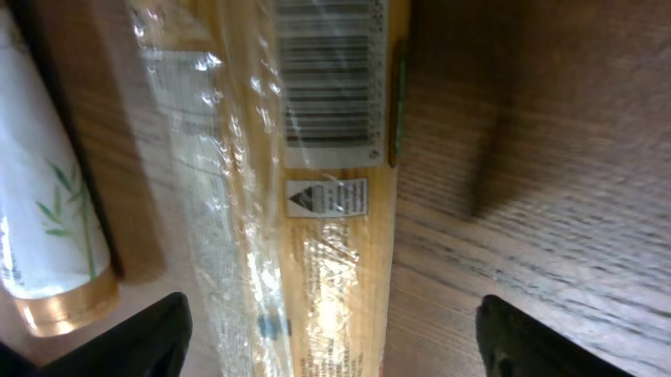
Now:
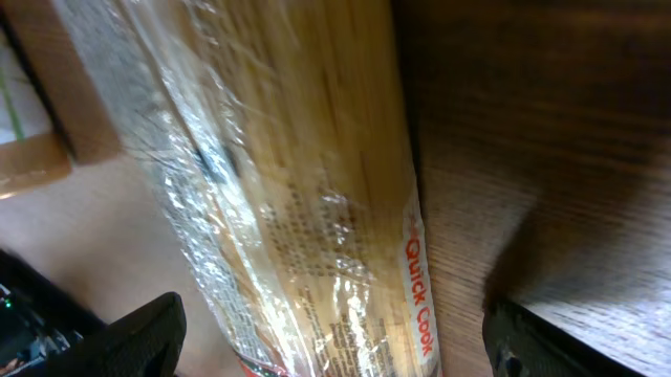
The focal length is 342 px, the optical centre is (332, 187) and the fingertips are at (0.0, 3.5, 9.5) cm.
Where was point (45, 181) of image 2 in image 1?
[103, 311]
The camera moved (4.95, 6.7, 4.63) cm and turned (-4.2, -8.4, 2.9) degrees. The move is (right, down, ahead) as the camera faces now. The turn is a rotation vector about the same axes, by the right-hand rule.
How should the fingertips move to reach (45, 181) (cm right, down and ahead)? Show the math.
In image 1: (103, 311)
Lens distortion: small
Without the rotation = (103, 311) rotated by (4.2, 8.4, -2.9) degrees = (179, 284)
Parallax in x = 179 - 45 = 134 px
Pixels from centre = 179 - 332 = -153 px
Depth = (focal length · move right - pixels from centre · move ahead) / parallax = (342 · 4.95 - (-153) · 4.63) / 134 = (1692.9 - (-708.39)) / 134 = 2401.29 / 134 = 17.9 cm
Right of the camera ≈ -15.3 cm
Down from the camera ≈ -0.3 cm
Offset = (right, down, depth) - fingertips = (-15.3, -0.3, 17.9) - (0.0, 3.5, 9.5) = (-15.3, -3.8, 8.4) cm
Would closing now pinch that exact spot? no
